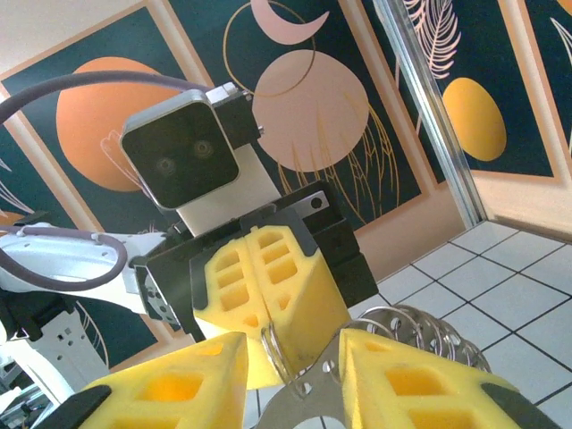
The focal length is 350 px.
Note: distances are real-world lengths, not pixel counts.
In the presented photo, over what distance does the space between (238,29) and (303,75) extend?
158 millimetres

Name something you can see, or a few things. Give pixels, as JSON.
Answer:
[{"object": "flat silver key", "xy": [313, 393]}]

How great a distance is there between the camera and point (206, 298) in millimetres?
128

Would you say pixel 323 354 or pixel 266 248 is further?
pixel 266 248

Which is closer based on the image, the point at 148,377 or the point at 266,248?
the point at 148,377

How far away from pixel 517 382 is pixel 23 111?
3.018 ft

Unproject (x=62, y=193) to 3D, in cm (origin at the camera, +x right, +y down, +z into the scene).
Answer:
(-45.5, -5.0, 71.2)

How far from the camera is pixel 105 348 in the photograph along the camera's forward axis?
78.9 cm

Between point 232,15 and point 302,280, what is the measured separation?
2.385 feet

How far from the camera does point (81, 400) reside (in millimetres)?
60

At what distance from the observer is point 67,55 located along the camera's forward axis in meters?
0.664

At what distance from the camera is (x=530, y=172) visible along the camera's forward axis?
24.79 inches

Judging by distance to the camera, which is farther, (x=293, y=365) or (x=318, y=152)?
(x=318, y=152)

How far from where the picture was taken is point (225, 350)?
7.8 centimetres

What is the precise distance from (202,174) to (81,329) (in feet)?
1.239

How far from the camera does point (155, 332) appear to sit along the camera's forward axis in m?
0.800

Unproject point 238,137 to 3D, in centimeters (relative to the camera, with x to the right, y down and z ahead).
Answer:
(-2.2, -3.8, 16.6)

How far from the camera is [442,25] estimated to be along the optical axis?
2.112 ft
